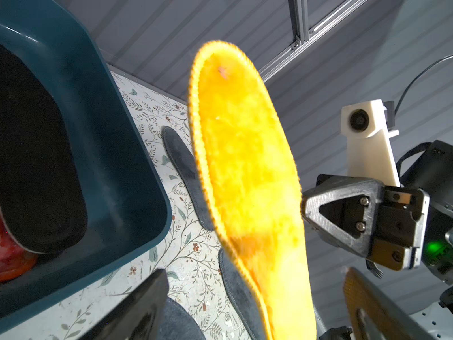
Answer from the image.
Measured only along the gripper's pointing direction, how far away from the fingertips is the black insole at [54, 230]? Measure in meters. Roughly is fine. Just the number.
0.08
Compared with the jaws, is the black insole at [54, 230] on the left or the right?
left
